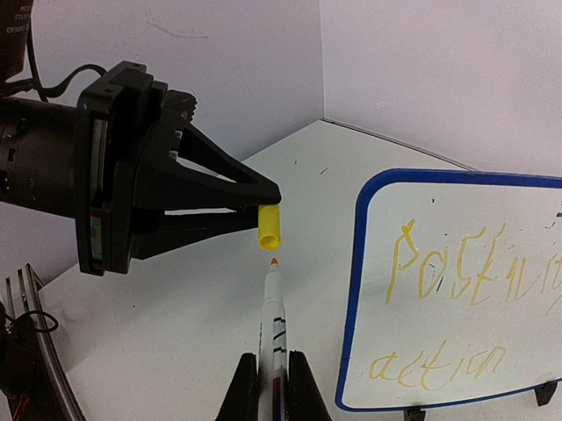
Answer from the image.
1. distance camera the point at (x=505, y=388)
The image puts the point at (x=505, y=388) at a depth of 19cm.
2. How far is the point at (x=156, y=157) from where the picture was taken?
In camera coordinates, the point at (x=156, y=157) has a depth of 12cm.
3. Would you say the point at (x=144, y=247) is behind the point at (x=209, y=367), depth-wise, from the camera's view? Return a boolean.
False
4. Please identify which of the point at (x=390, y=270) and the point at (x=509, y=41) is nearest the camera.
Of the point at (x=390, y=270) and the point at (x=509, y=41), nearest the camera position is the point at (x=390, y=270).
